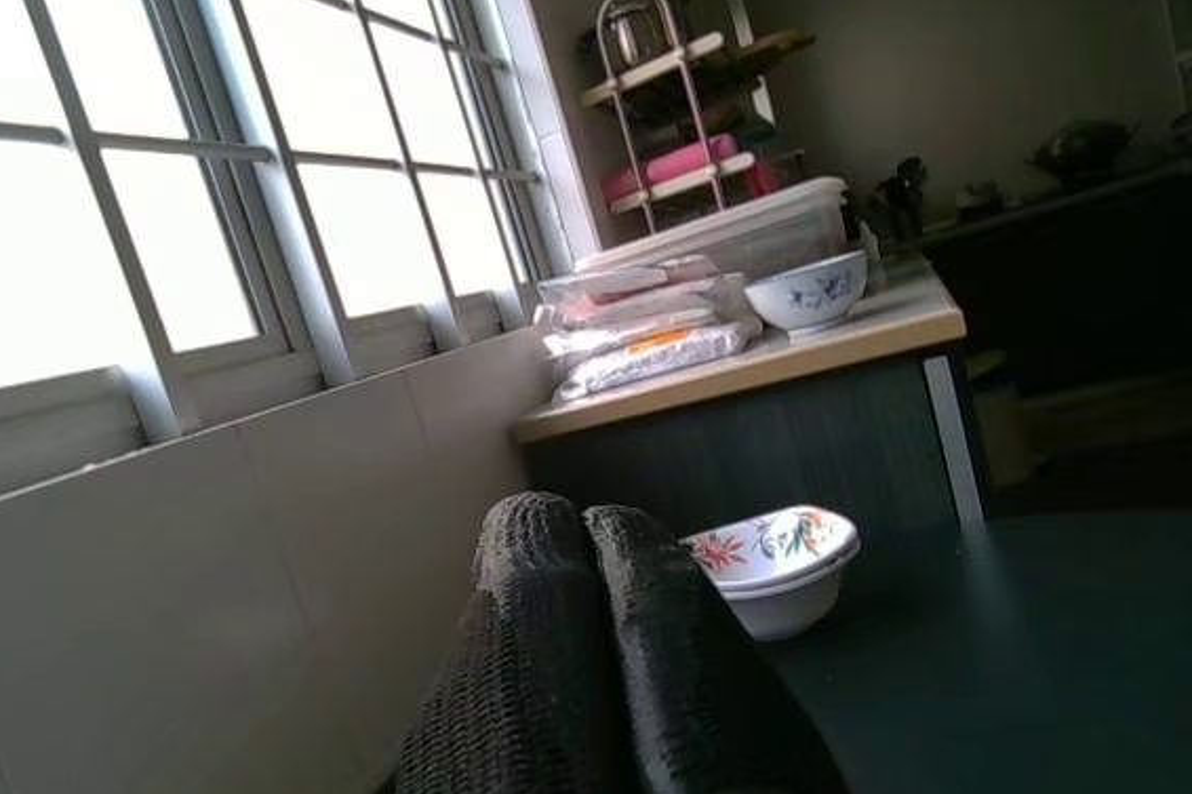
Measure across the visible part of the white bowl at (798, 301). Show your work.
Actual size ≈ 9.5 cm
Edge pixels: (762, 313), (864, 282)
Size in the image = √((864 − 762)² + (313 − 282)²) = 107 px
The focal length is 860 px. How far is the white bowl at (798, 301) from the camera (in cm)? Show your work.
Depth = focal length × actual size / size in the image = 860 × 9.5 / 107 = 76.4 cm
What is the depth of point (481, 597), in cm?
7.6
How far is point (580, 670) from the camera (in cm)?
6.5
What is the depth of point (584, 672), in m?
0.07
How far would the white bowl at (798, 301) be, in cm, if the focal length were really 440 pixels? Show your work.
Depth = focal length × actual size / size in the image = 440 × 9.5 / 107 = 39.1 cm
